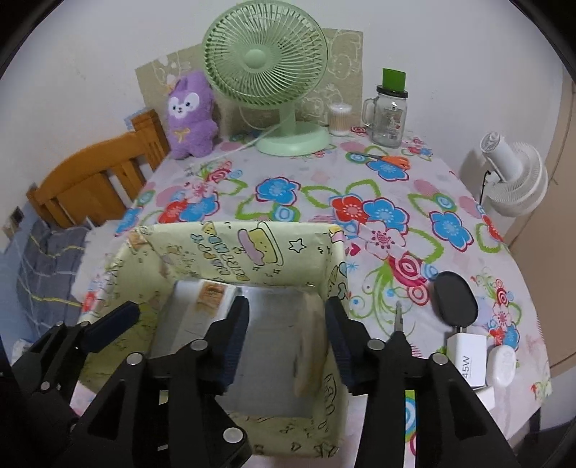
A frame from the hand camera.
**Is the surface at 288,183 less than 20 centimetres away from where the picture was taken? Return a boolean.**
false

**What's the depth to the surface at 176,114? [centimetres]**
40.4 centimetres

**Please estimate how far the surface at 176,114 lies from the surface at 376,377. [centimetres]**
56.9 centimetres

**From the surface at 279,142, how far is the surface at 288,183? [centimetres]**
13.3 centimetres

